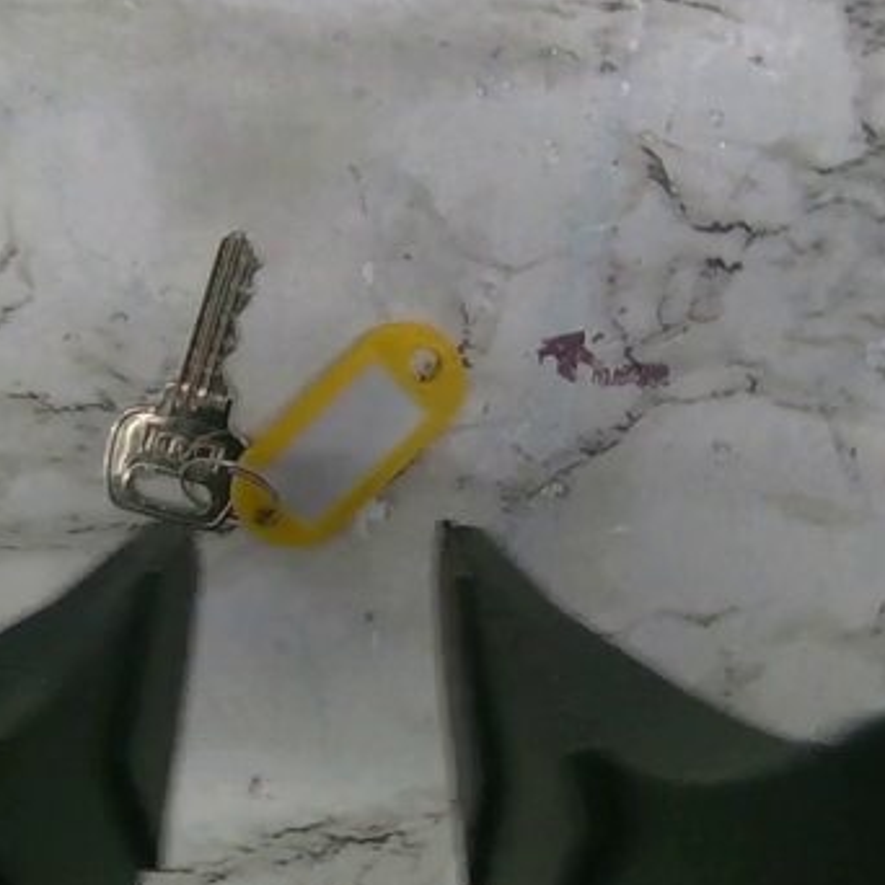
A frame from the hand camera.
Input: Trimming the picture from its left side, which would disappear sooner: the yellow-orange tag seen at 394,392 or the key seen at 172,456?
Output: the key
Input: If you stood behind the lens, would the key seen at 172,456 be on your right compared to the yellow-orange tag seen at 394,392?
Output: no
